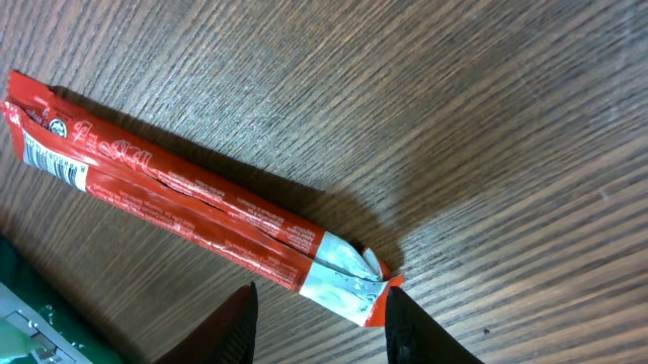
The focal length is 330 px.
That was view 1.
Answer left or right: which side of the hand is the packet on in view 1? left
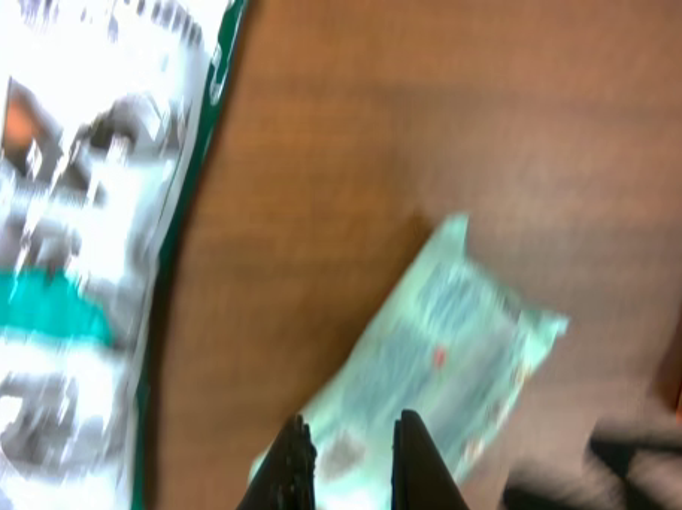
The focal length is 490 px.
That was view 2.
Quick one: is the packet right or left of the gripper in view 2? right
